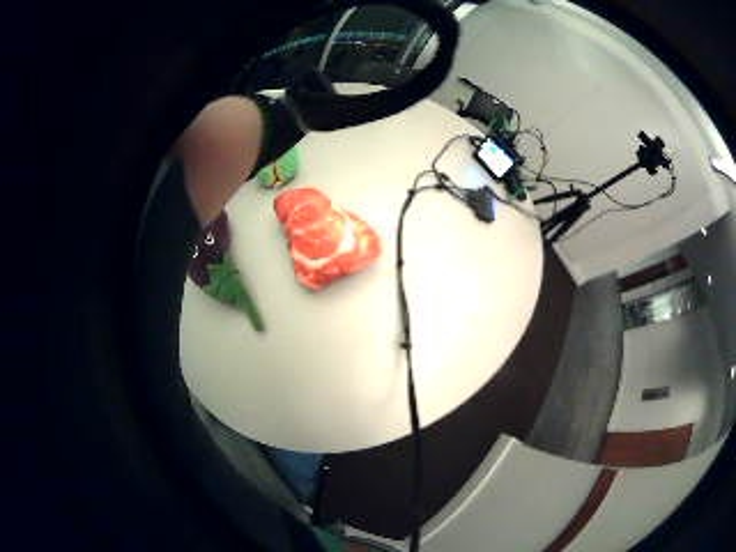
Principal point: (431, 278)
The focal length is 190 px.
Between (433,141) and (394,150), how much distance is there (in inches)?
5.99

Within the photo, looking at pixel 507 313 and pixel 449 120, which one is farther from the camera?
pixel 449 120

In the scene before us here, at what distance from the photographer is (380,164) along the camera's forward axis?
1.070 feet

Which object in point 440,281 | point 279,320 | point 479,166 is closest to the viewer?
point 279,320

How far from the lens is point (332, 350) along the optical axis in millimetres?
209

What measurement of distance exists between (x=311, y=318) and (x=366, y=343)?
8.1cm

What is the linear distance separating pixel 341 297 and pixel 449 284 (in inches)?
6.61

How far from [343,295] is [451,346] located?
17.3 centimetres

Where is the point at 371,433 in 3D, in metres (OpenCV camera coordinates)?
(-0.080, 0.207, 0.186)

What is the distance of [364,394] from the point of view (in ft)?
0.668

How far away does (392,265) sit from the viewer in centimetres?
27.9

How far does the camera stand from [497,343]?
0.308 meters

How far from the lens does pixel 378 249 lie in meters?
0.239

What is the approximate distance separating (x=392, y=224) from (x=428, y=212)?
8.0cm

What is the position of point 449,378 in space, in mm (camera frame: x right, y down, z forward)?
(27, 148, 254)

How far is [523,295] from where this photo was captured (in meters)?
0.372

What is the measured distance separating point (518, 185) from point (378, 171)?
0.389 metres

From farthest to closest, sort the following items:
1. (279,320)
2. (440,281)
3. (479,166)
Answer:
(479,166) → (440,281) → (279,320)

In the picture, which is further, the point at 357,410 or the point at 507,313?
the point at 507,313

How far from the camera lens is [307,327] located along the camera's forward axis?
0.203m

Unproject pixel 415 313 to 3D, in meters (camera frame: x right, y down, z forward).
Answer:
(-0.024, 0.052, 0.270)

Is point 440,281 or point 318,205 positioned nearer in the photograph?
point 318,205

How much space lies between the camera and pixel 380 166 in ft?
1.061
